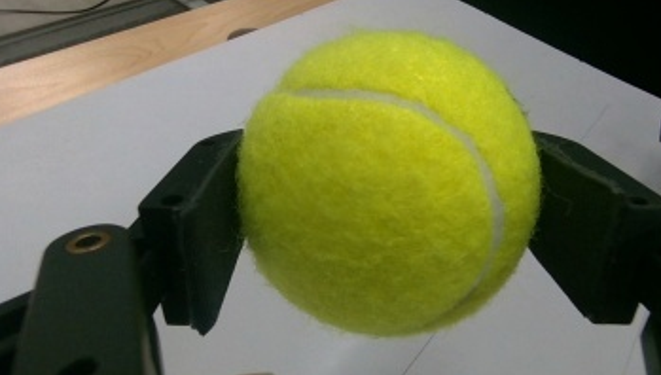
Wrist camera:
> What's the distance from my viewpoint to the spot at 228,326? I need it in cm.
21.3 cm
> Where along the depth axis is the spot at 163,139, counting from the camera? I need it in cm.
30.0 cm
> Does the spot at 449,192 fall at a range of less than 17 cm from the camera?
yes
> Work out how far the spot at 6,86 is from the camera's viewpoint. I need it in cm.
35.4 cm
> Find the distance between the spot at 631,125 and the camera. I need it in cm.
37.6 cm
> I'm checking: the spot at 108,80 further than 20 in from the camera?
no
